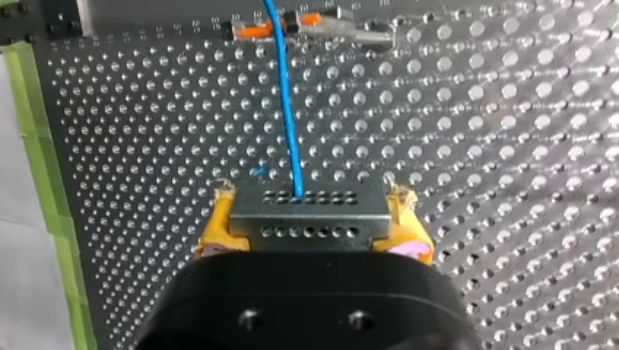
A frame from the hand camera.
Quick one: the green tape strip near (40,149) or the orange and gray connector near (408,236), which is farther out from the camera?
The green tape strip
